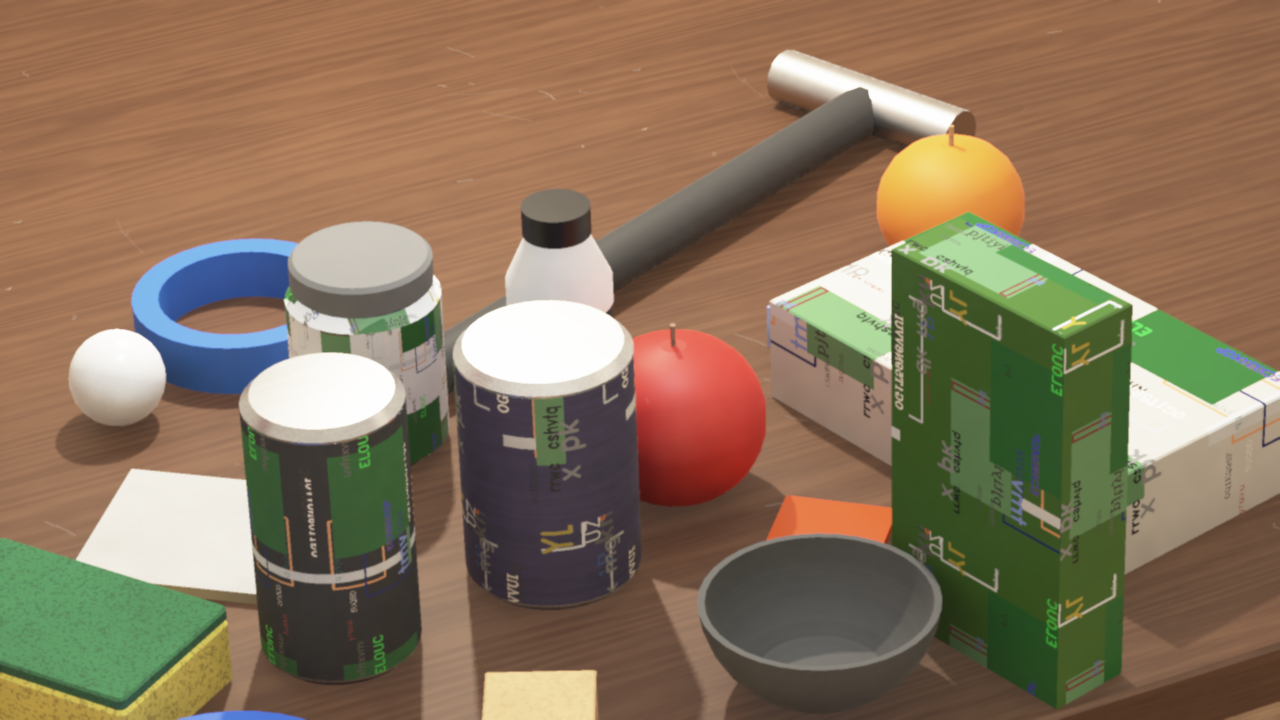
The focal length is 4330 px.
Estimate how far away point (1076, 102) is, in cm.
216.7
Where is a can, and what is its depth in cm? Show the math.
Position in the image: (331, 517)
Edges: (318, 354), (345, 684)
Apparent size = sqrt((345 - 318)**2 + (684 - 354)**2) = 331 px
Real size ~ 13.4 cm
Depth = focal length * real size / apparent size = 4330 * 13.4 / 331 = 175.3 cm
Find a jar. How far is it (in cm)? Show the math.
Position in the image: (375, 314)
Edges: (289, 349), (443, 340)
Apparent size = sqrt((443 - 289)**2 + (349 - 340)**2) = 154 px
Real size ~ 6.6 cm
Depth = focal length * real size / apparent size = 4330 * 6.6 / 154 = 185.6 cm
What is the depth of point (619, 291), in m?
2.02
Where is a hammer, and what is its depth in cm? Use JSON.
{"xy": [767, 164], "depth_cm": 207.4}
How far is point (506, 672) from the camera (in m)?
1.70
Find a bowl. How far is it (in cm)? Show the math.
Position in the image: (819, 619)
Edges: (701, 623), (938, 623)
Apparent size = 938 - 701 = 237 px
Real size ~ 9.4 cm
Depth = focal length * real size / apparent size = 4330 * 9.4 / 237 = 171.7 cm
